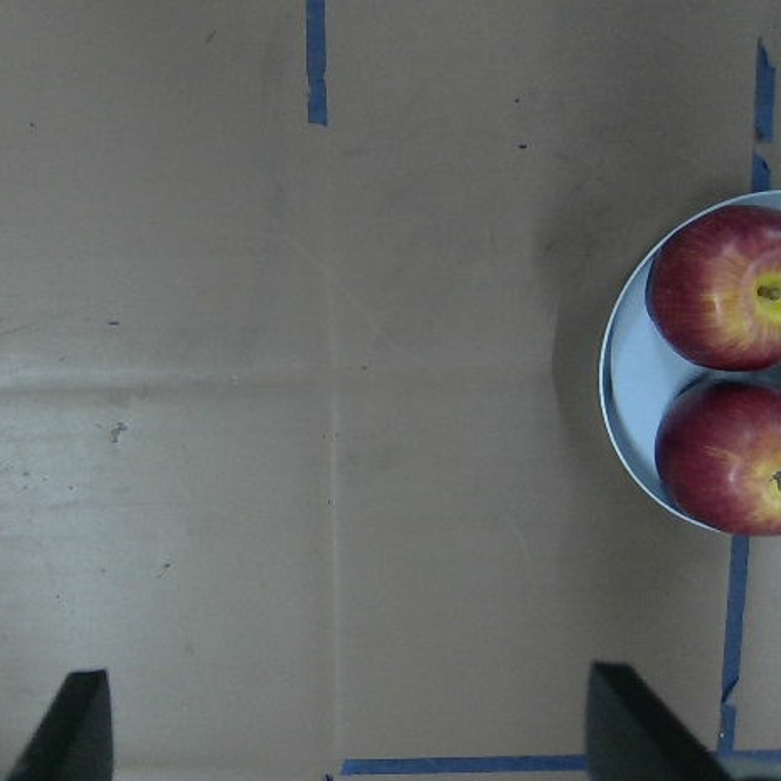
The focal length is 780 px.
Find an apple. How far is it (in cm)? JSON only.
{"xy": [733, 293], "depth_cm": 35.0}
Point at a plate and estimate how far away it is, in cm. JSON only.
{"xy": [643, 374], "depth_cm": 41.6}
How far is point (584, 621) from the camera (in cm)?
44.7
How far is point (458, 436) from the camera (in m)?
0.43
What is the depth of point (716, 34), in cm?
39.7
